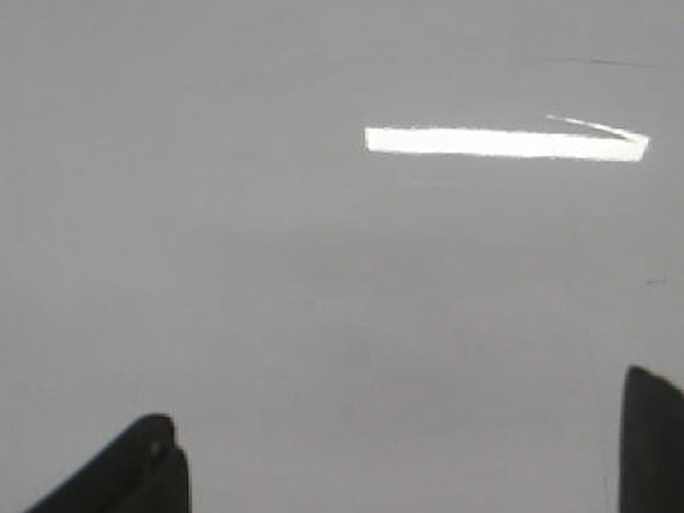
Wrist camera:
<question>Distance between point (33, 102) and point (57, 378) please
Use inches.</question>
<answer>5.2</answer>
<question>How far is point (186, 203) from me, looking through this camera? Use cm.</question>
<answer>40.5</answer>
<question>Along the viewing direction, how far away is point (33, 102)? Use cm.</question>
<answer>41.0</answer>
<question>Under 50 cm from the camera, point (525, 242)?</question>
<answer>yes</answer>
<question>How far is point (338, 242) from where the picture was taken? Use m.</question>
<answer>0.398</answer>
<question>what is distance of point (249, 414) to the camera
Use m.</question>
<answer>0.409</answer>
